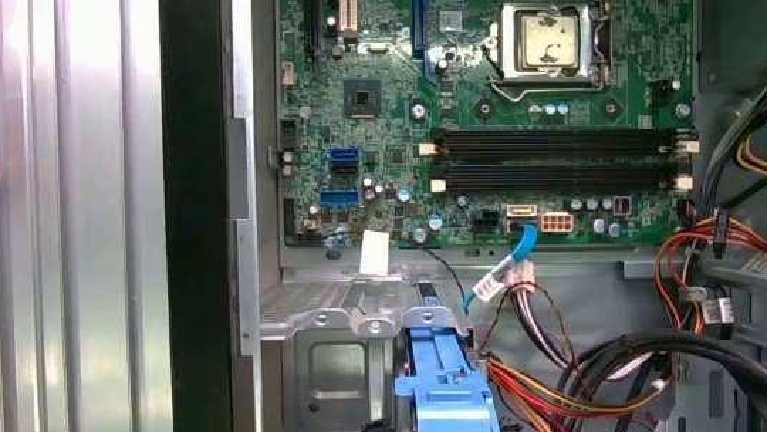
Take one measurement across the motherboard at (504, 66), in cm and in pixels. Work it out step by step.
Physical span ~ 24.5 cm
Endpoints: (280, 66), (692, 66)
Span in the image = 692 - 280 = 412 px
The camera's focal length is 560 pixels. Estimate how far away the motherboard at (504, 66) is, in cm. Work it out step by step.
Depth = focal length * physical span / span in the image = 560 * 24.5 / 412 = 33.3 cm
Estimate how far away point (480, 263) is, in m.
0.34
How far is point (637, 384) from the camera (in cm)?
34.6
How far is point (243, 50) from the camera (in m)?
0.18
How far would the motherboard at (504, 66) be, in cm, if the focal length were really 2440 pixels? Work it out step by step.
Depth = focal length * physical span / span in the image = 2440 * 24.5 / 412 = 145.1 cm
